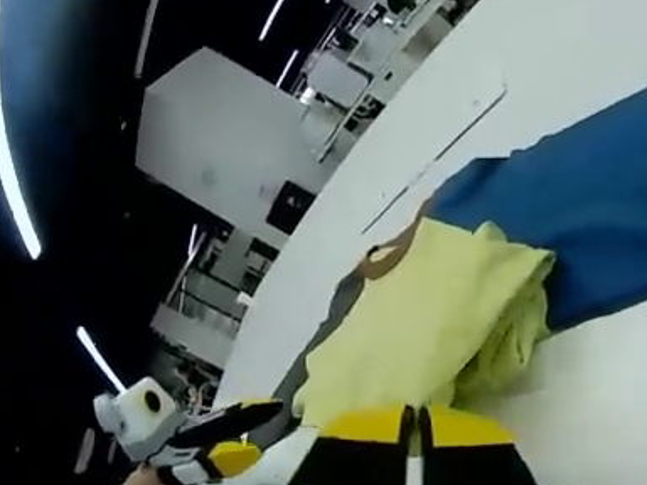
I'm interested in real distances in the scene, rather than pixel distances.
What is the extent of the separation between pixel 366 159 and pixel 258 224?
2591mm

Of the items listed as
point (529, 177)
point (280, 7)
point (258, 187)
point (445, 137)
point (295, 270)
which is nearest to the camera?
point (529, 177)

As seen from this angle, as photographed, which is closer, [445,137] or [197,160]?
[445,137]

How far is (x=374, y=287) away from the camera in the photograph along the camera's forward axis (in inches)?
13.88

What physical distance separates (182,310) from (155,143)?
364.0cm

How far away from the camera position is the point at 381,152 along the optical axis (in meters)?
0.704

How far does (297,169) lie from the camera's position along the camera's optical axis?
291.9 cm

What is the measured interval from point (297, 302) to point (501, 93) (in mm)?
546

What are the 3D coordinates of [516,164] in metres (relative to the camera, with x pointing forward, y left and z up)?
(0.229, -0.140, 0.059)

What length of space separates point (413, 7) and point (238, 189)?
12.095 ft

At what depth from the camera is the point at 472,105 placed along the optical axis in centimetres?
37.4

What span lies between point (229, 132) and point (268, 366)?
249.1 cm

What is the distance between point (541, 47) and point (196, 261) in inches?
249.32

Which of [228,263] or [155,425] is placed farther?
[228,263]

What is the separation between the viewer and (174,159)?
3.129 meters

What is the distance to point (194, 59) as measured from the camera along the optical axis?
2966 millimetres

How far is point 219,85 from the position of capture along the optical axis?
2.974 metres

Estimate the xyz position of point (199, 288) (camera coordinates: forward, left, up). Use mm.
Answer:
(6094, 2251, -813)

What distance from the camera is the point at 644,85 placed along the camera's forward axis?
0.131m

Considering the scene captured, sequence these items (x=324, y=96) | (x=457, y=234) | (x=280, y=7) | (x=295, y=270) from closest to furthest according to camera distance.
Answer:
(x=457, y=234) → (x=295, y=270) → (x=324, y=96) → (x=280, y=7)

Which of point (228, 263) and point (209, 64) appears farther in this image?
point (228, 263)

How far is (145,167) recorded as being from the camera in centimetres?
335.5

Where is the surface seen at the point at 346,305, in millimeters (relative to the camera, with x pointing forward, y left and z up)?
(415, -26, -74)
